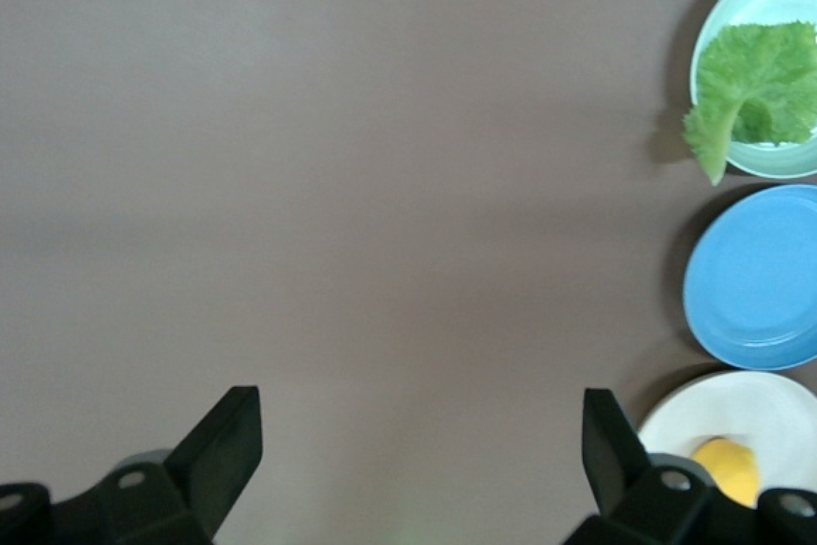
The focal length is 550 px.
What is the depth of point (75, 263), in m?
0.526
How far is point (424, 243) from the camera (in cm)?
53.7
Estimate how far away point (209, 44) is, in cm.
47.9
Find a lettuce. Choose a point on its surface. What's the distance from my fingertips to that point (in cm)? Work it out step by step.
Where the fingertips would meet: pixel (421, 419), depth ≈ 16.4 cm
Lettuce: pixel (764, 78), depth ≈ 49.0 cm
Ahead = object depth - fingertip depth = 49.0 - 16.4 = 32.6 cm
Right of the fingertips ≈ 28.9 cm
Down from the fingertips ≈ -18.3 cm
Straight-line distance = √(ahead² + right² + down²) = √(32.6² + 28.9² + (-18.3)²) = 47.3 cm
